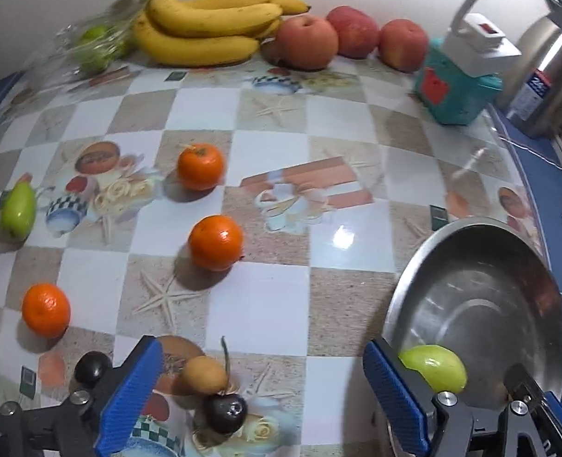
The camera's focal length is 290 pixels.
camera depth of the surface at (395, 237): 21.3 cm.
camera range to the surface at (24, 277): 17.0 cm.
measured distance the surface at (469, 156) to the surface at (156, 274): 34.0 cm.
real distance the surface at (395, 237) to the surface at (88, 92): 37.9 cm.
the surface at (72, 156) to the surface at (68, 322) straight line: 17.0 cm.
